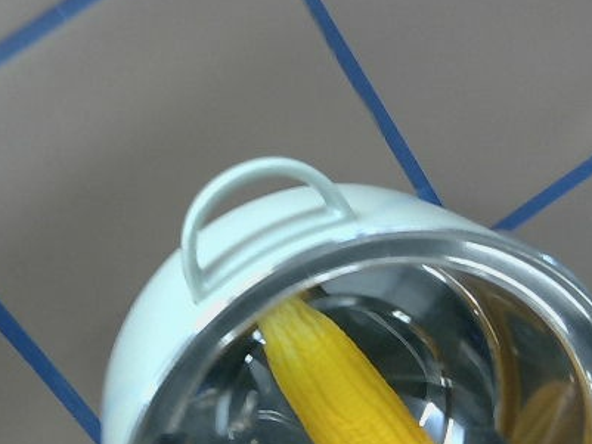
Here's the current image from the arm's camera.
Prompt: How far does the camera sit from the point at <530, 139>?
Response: Approximately 420 mm.

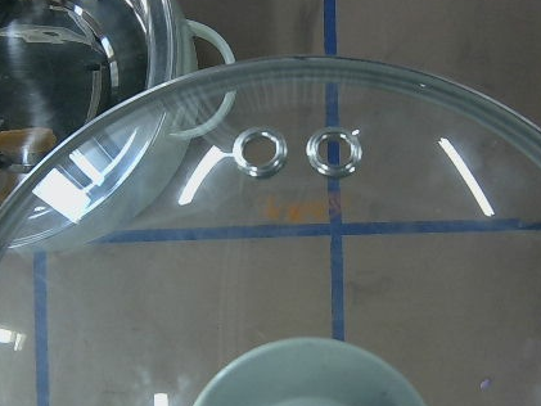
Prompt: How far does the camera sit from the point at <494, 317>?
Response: Approximately 476 mm.

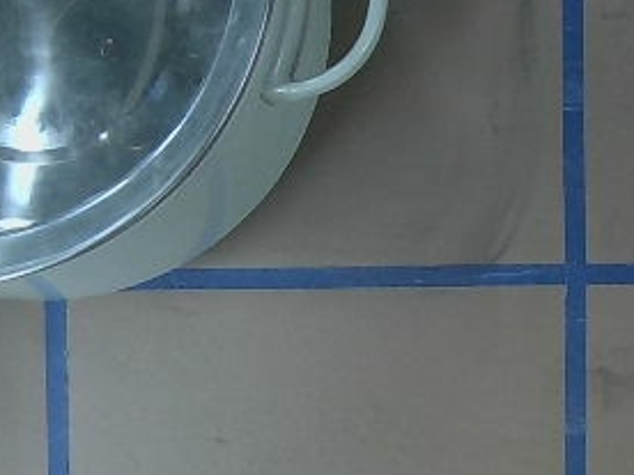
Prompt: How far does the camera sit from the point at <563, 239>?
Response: Approximately 482 mm.

